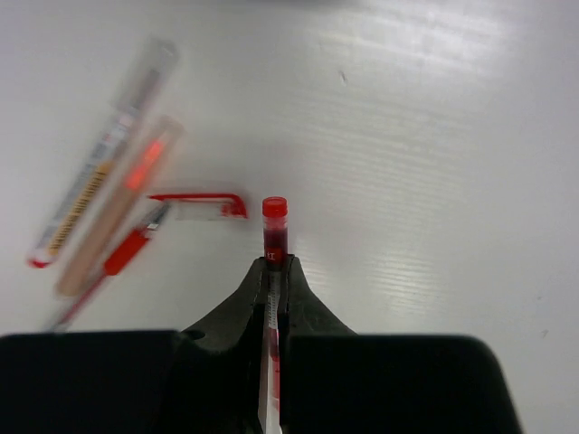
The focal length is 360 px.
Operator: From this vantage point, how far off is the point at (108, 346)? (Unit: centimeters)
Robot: 3.3 cm
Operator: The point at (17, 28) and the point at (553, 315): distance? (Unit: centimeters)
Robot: 30.6 cm
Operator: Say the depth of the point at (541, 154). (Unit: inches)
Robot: 6.7 in
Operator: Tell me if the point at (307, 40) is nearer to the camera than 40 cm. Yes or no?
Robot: Yes
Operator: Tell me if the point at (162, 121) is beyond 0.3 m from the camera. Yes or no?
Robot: No
